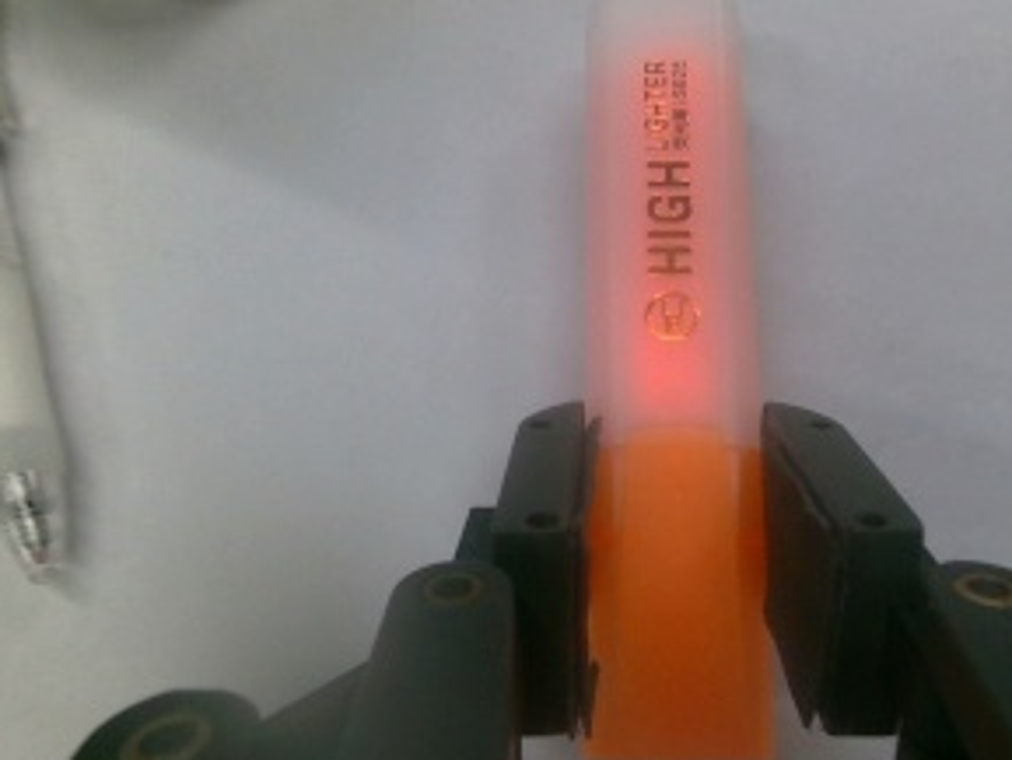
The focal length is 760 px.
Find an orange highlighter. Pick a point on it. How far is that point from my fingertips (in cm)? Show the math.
Where the fingertips would meet: at (665, 463), depth ~ 11.2 cm
Orange highlighter: at (681, 646), depth ~ 7.8 cm
Forward = object depth - fingertip depth = 7.8 - 11.2 = -3.4 cm
Right of the fingertips ~ -0.1 cm
Down from the fingertips ~ 1.7 cm
Total distance = sqrt(forward**2 + right**2 + down**2) = sqrt((-3.4)**2 + (-0.1)**2 + 1.7**2) = 3.8 cm
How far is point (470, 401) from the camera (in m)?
0.126
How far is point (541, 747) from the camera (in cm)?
10.5
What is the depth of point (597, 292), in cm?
9.1
